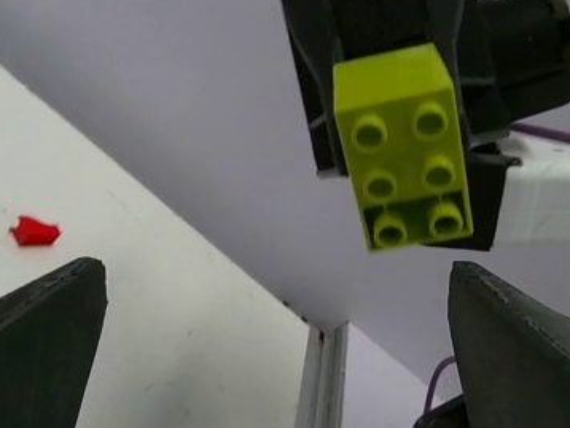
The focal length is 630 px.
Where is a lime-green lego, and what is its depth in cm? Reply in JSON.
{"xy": [397, 118], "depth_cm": 16.8}
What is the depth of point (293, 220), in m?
0.736
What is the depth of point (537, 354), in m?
0.092
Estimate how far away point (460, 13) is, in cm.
23.4
